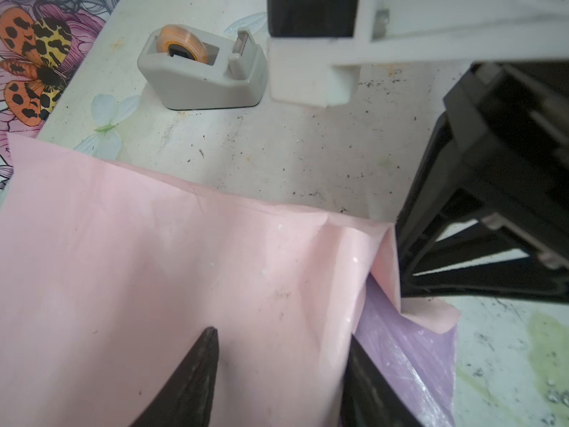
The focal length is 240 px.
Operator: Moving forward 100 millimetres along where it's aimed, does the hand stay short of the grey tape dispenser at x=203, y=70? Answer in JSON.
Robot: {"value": true}
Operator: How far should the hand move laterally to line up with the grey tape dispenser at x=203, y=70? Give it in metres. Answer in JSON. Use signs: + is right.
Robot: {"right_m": -0.065}
